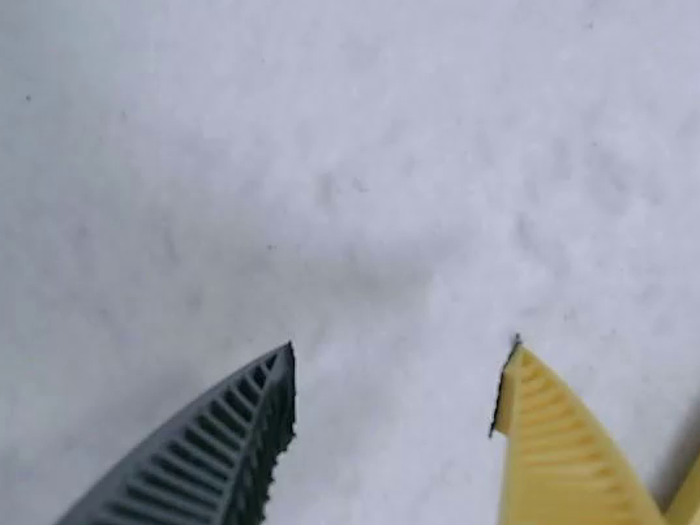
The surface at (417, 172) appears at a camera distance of one hundred fifty millimetres.
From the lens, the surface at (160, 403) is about one hundred forty-three millimetres away.
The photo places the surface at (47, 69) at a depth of one hundred forty-six millimetres.
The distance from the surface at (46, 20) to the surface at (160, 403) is one hundred one millimetres.
